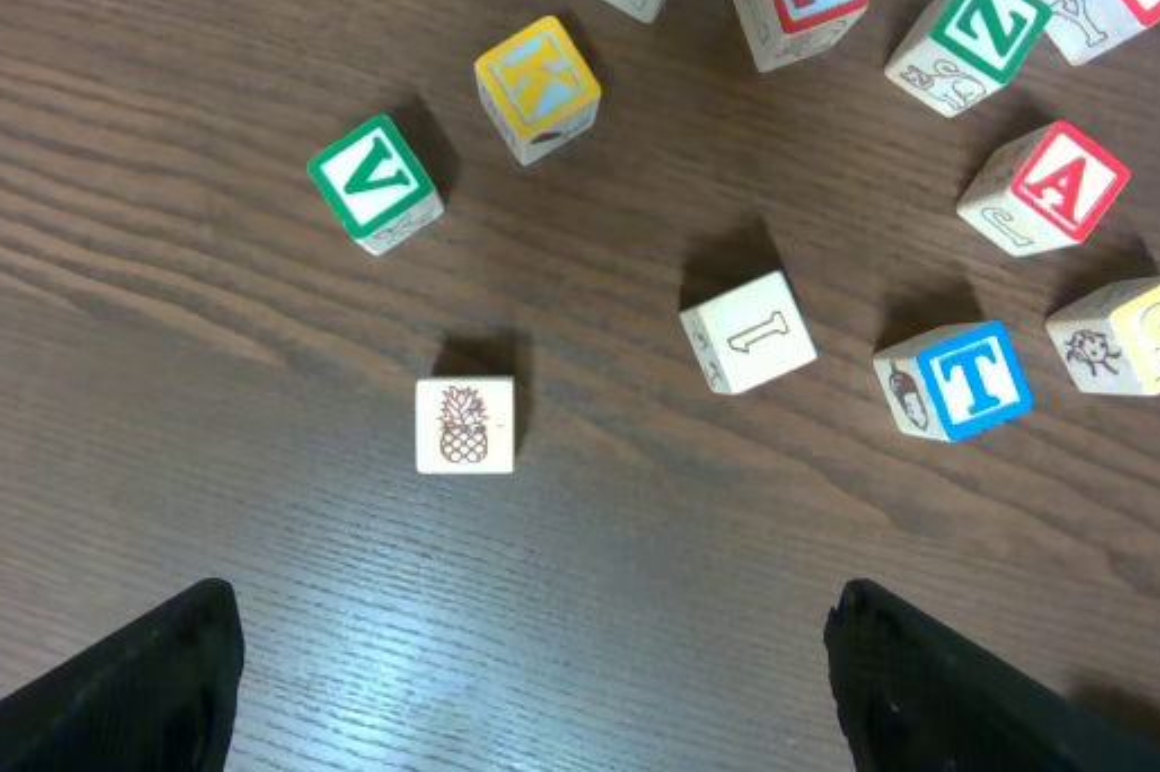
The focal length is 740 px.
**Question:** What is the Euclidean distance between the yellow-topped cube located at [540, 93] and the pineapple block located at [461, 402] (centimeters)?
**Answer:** Around 9.9 cm.

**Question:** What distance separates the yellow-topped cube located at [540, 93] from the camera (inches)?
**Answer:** Around 9.0 in.

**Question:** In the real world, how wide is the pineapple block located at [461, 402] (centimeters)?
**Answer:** Around 3.0 cm.

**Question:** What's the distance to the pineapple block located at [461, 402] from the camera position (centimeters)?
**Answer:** Around 22.8 cm.

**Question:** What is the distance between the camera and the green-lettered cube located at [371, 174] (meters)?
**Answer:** Around 0.228 m.

